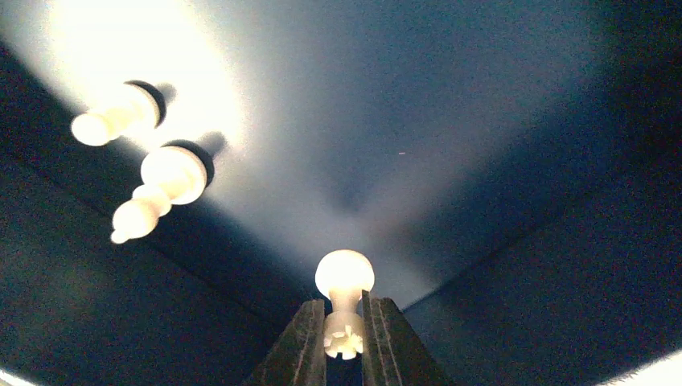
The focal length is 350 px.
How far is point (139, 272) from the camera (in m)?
0.120
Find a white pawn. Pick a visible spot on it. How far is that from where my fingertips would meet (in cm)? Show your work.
Where the fingertips would meet: at (349, 318), depth ~ 9.5 cm
White pawn: at (174, 169), depth ~ 10.7 cm
Forward = object depth - fingertip depth = 10.7 - 9.5 = 1.2 cm
Right of the fingertips ~ -5.5 cm
Down from the fingertips ~ -4.2 cm
Distance = sqrt(forward**2 + right**2 + down**2) = sqrt(1.2**2 + (-5.5)**2 + (-4.2)**2) = 7.0 cm
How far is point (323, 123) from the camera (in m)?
0.108
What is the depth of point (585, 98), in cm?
10.4
